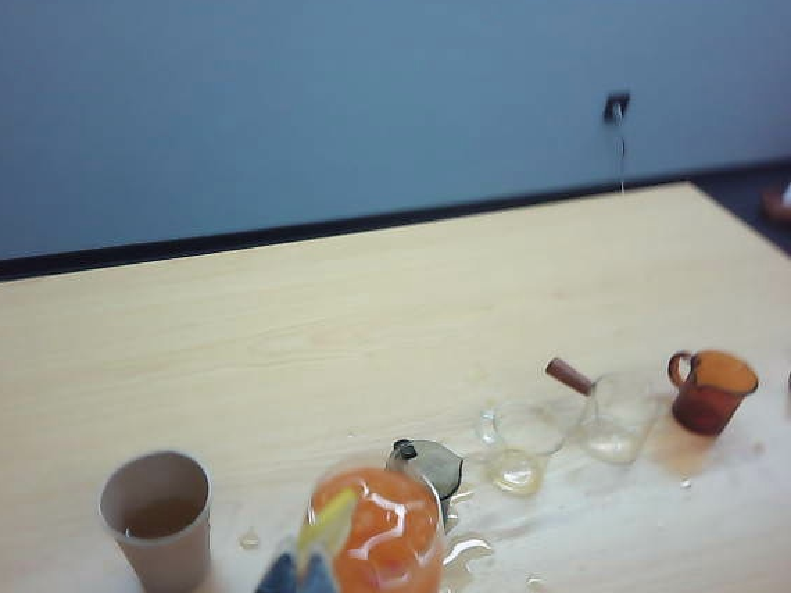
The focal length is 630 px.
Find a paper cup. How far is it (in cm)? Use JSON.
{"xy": [157, 496], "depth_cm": 47.1}
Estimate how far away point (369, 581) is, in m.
0.288
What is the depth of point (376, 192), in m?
2.076
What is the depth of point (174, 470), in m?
0.459
